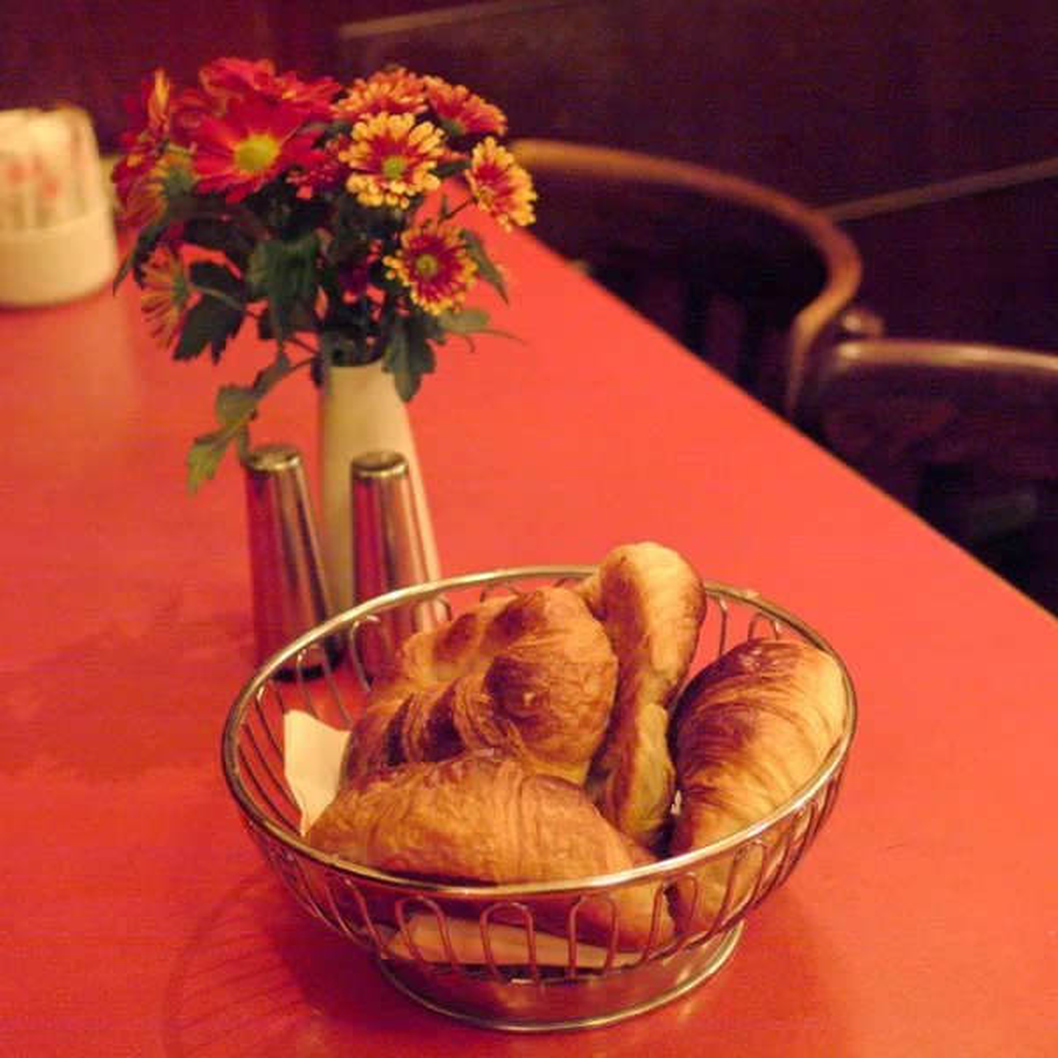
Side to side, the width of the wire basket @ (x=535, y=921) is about 7.7in.
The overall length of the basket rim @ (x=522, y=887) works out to 8.6in.
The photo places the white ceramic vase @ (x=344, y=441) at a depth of 39.9in.
